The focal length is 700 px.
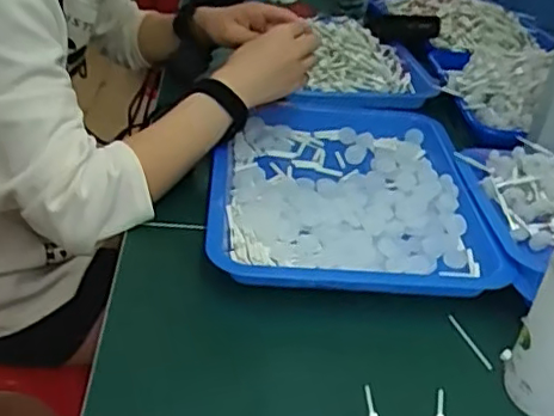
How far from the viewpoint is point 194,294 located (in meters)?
0.735

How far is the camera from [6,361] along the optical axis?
899mm

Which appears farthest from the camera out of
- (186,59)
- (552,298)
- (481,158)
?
(186,59)

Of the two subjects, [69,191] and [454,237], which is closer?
[69,191]

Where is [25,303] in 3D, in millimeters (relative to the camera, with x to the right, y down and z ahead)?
(-293, 111, 805)

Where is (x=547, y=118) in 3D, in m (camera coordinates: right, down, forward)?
(0.300, -0.099, 0.797)

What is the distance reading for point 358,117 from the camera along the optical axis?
0.850 m

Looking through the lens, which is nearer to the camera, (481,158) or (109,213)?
(109,213)

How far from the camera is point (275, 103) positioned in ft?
2.607

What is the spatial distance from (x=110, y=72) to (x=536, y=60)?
1.401m

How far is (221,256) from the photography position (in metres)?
0.594

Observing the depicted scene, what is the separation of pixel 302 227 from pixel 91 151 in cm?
20.5

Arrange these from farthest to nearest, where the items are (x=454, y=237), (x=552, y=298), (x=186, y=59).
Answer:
(x=186, y=59) > (x=454, y=237) > (x=552, y=298)

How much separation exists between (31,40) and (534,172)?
0.487m

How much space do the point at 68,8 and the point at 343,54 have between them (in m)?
0.410

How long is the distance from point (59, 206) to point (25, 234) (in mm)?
249

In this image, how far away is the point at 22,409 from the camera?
123.3 centimetres

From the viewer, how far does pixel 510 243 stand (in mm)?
655

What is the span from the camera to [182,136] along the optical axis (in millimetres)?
689

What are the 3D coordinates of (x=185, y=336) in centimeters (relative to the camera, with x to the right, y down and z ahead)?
(-10.2, 14.3, 77.7)

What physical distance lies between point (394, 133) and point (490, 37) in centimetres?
38.8

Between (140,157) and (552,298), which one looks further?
(140,157)

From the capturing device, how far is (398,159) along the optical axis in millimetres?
803
